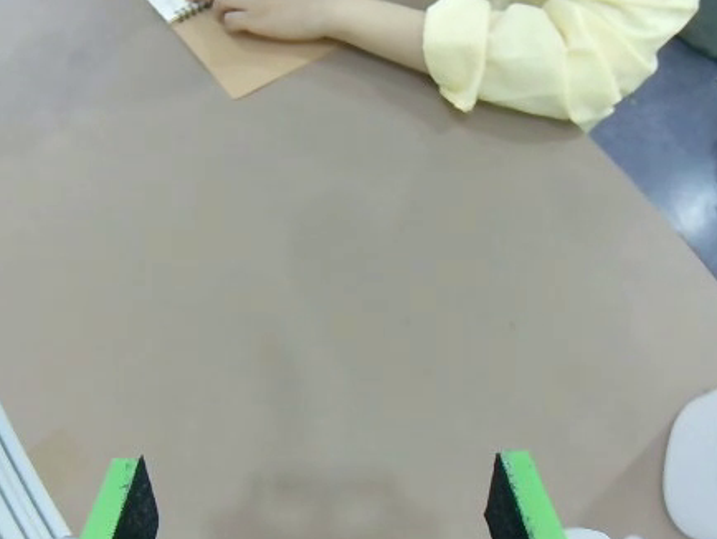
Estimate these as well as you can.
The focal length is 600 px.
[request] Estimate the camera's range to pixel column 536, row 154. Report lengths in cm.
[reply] Roughly 56cm from the viewpoint.
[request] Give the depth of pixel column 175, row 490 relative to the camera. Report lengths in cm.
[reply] Approximately 42cm.
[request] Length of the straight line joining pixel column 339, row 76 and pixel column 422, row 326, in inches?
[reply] Roughly 10in in a straight line.
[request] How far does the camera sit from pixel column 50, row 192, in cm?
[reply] I'd estimate 51cm.
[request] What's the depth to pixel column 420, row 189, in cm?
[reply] Maybe 53cm.
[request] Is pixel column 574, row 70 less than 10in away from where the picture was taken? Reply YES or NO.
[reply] NO.
